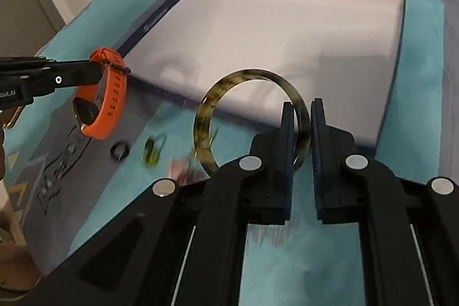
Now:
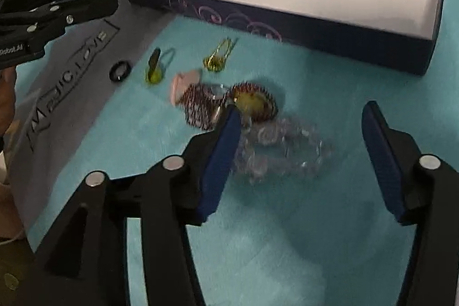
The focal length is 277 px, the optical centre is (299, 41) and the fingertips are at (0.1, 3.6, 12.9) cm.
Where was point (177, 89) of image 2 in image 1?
[172, 173]
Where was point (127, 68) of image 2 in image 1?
[126, 148]
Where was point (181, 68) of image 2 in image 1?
[173, 154]
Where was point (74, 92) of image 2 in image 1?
[79, 164]
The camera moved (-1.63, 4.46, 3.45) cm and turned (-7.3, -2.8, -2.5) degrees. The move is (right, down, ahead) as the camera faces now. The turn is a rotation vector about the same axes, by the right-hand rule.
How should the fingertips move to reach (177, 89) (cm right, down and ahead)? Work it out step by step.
Same point in image 1: (172, 173)
Lens distortion: too large to triangulate
Estimated depth: about 16.2 cm
Right of the camera: about -7.8 cm
Down from the camera: about 3.0 cm
Offset = (right, down, depth) - fingertips = (-7.8, 3.0, 16.2) - (0.1, 3.6, 12.9) = (-7.9, -0.6, 3.3) cm
Between the fingers? no
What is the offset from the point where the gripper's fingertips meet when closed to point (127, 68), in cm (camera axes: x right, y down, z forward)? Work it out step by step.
Same point in image 1: (126, 148)
Lens distortion: too large to triangulate
Estimated depth: about 19.4 cm
Right of the camera: about -14.0 cm
Down from the camera: about 2.2 cm
Offset = (right, down, depth) - fingertips = (-14.0, 2.2, 19.4) - (0.1, 3.6, 12.9) = (-14.1, -1.4, 6.5) cm
Between the fingers? no
